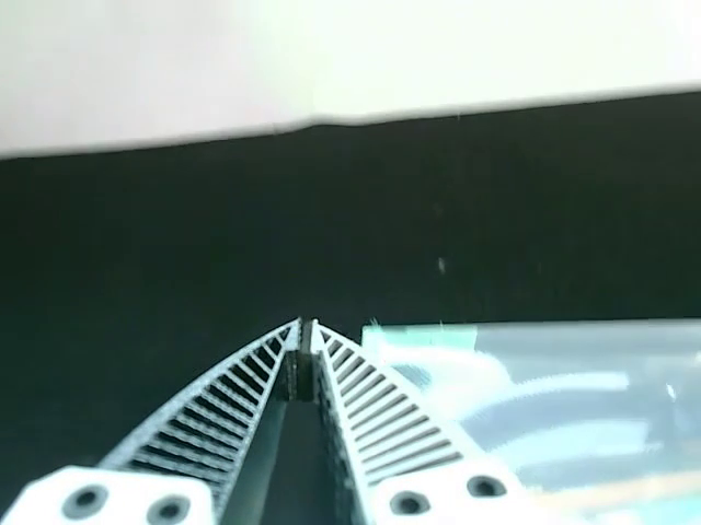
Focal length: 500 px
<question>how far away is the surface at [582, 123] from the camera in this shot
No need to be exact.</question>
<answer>40cm</answer>
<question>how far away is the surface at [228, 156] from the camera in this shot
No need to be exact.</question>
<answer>42cm</answer>
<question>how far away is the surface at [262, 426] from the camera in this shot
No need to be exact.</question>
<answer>10cm</answer>
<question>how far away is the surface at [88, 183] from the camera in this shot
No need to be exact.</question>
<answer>41cm</answer>
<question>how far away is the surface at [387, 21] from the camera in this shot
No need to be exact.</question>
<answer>44cm</answer>
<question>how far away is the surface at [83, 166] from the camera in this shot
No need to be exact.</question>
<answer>42cm</answer>
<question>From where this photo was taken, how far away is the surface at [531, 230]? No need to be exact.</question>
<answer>33cm</answer>
